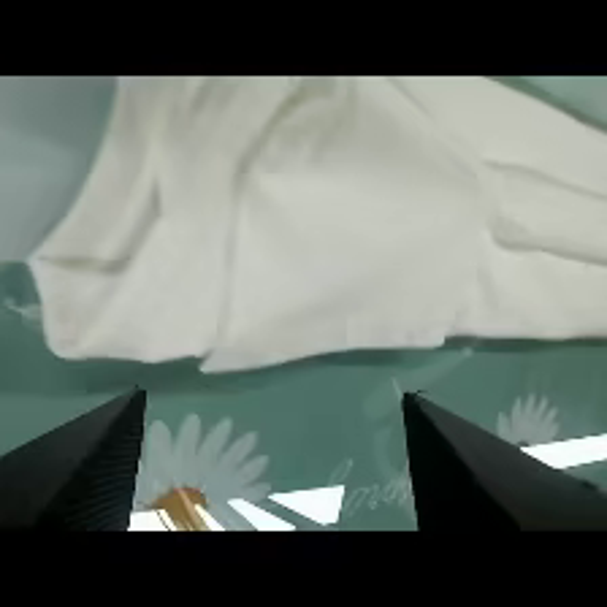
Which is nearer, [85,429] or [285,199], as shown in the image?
[85,429]

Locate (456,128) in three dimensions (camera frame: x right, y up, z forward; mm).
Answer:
(104, 111, 390)

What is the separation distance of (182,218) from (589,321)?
0.397 m

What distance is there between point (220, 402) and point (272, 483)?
0.067 meters

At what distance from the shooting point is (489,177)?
1.381 ft

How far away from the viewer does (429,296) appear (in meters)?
0.418

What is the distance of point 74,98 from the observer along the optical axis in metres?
0.258

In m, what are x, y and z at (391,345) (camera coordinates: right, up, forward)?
(0.068, -0.020, 0.407)

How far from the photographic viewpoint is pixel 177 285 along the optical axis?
1.004ft

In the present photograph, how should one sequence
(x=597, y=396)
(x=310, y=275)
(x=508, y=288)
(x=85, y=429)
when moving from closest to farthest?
(x=85, y=429), (x=310, y=275), (x=508, y=288), (x=597, y=396)

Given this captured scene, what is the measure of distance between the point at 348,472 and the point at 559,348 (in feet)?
0.767

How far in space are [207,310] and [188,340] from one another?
1.7 cm

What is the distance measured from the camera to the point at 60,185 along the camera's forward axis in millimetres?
263

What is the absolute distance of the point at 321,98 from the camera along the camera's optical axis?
328 millimetres

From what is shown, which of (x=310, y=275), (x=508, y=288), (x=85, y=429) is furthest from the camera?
(x=508, y=288)

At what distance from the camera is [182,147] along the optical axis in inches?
11.42

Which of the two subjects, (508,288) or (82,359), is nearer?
(82,359)

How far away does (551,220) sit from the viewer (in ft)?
1.572

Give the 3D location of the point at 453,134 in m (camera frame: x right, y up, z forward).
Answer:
(0.102, 0.108, 0.390)

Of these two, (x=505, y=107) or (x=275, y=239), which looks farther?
(x=505, y=107)

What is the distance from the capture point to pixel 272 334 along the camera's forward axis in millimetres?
347

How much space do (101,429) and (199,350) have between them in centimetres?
22.4

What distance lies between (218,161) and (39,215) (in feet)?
0.279
